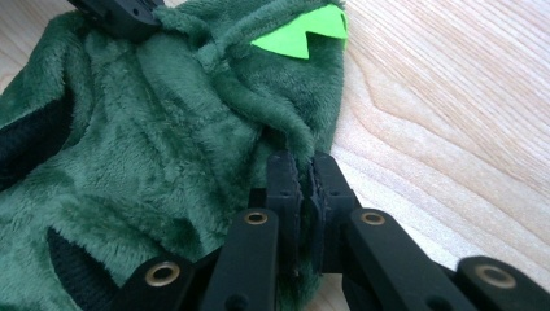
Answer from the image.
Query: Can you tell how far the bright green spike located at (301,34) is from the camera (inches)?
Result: 3.8 in.
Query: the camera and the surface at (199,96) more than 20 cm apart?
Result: No.
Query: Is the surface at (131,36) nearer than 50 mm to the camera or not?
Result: No.
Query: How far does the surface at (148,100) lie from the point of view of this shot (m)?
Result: 0.105 m.
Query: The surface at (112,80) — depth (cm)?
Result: 11.2 cm.
